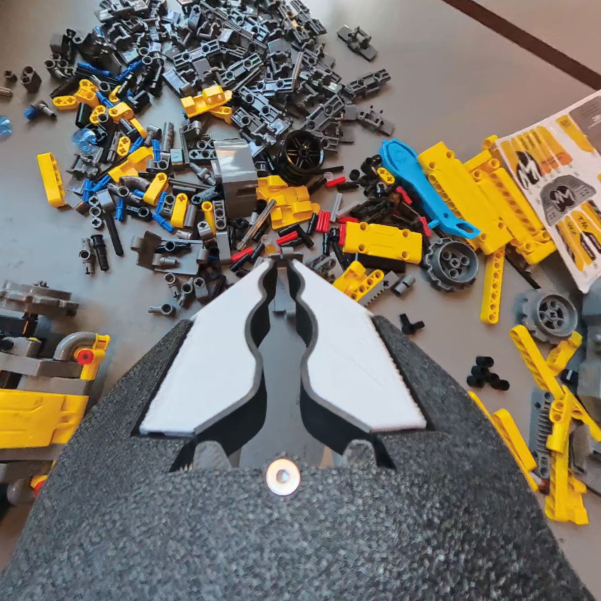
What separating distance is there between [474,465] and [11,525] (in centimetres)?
24.0

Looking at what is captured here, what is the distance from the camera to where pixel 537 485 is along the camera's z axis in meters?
0.202

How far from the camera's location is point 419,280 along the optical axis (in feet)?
0.721

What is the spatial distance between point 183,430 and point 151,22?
0.302 metres

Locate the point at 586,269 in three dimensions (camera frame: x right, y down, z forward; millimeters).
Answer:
(215, -24, 231)

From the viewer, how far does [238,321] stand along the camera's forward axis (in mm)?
93

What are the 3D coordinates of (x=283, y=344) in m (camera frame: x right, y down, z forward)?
(-0.013, 0.030, 0.198)

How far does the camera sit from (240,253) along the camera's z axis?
198 millimetres

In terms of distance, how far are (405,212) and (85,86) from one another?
0.254 metres

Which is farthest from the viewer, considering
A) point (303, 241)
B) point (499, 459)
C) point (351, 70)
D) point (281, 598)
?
point (351, 70)

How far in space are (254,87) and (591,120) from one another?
0.298 m

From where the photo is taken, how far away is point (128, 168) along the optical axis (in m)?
0.196

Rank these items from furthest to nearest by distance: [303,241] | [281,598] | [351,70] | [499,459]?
[351,70] → [303,241] → [499,459] → [281,598]

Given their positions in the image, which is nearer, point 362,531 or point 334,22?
point 362,531

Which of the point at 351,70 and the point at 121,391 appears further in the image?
the point at 351,70

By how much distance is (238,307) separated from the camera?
0.100 m

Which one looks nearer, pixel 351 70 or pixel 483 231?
pixel 483 231

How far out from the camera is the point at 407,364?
82mm

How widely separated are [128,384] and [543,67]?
1.334 ft

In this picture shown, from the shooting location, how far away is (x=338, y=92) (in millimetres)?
222

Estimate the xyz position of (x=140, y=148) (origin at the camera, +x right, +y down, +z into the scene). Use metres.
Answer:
(-0.115, -0.109, 0.196)

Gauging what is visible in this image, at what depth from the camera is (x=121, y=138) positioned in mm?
197

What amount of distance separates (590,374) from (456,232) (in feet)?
0.428
